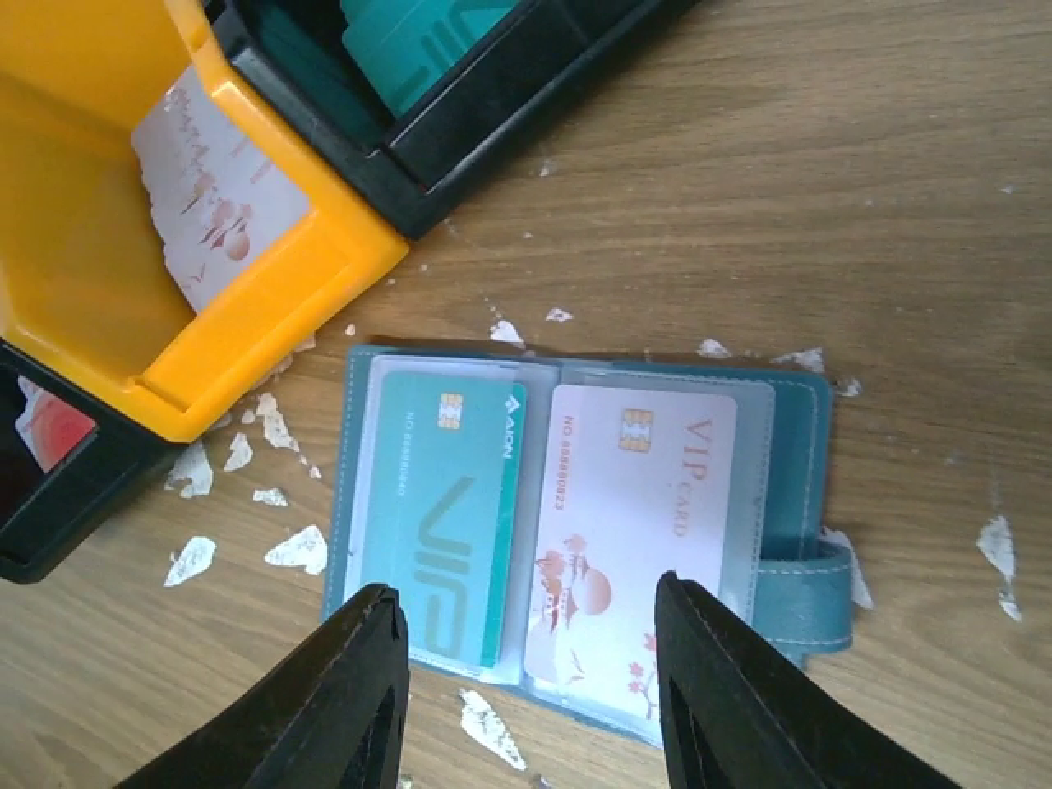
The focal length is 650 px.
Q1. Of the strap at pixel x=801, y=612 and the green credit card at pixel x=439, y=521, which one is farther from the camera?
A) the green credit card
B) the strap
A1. A

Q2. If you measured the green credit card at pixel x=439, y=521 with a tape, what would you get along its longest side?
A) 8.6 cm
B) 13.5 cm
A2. A

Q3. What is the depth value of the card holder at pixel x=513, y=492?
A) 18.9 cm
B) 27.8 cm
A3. A

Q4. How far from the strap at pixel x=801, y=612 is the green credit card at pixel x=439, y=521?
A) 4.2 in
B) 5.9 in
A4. A

